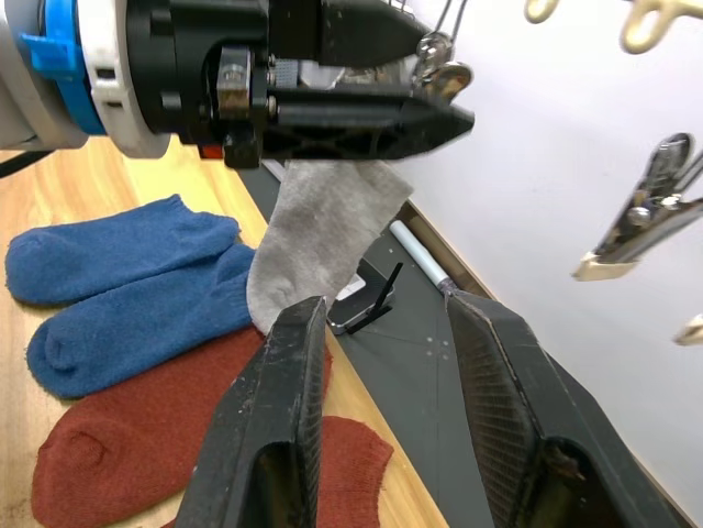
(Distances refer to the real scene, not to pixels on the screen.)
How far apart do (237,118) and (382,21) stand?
3.09 inches

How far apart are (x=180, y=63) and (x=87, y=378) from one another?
0.218m

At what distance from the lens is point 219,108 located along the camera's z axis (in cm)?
13.6

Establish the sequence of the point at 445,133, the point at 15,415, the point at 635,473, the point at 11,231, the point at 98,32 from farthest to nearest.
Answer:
the point at 11,231
the point at 15,415
the point at 445,133
the point at 98,32
the point at 635,473

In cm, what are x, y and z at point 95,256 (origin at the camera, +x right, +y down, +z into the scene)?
(-20.1, -0.5, 33.2)

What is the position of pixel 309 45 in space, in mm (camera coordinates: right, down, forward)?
(-17, -85, 167)

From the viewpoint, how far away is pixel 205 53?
0.130 metres

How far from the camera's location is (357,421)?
28.6cm

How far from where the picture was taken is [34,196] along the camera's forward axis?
1.213 feet

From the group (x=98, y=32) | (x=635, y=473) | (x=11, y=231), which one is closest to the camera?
(x=635, y=473)

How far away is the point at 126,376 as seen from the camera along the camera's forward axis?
0.894 feet

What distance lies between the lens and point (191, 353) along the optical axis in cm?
30.0

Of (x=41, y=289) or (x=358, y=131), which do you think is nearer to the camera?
(x=358, y=131)

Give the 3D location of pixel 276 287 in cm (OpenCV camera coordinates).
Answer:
(-5.5, 1.8, 30.8)

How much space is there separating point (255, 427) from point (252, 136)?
0.107 meters

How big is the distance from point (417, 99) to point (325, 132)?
38 millimetres

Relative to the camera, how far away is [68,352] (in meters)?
0.266

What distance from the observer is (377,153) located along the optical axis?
0.554 ft

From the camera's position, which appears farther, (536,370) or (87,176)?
(87,176)

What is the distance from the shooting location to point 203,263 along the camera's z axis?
1.174 ft

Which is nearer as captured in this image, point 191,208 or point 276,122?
point 276,122

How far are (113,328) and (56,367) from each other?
1.55 inches
